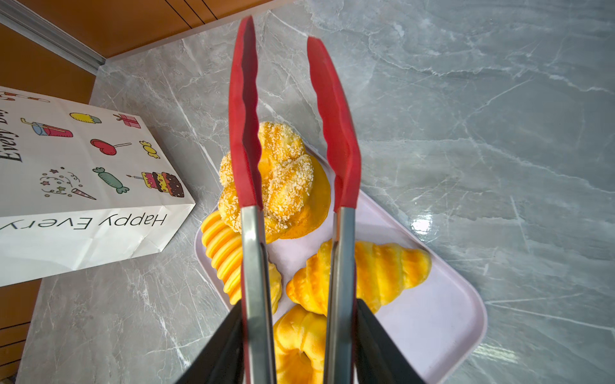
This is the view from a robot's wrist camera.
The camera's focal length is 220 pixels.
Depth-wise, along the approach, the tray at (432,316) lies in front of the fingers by 7.6 cm.
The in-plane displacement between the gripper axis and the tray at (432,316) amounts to 12.9 cm to the right and 11.4 cm down.
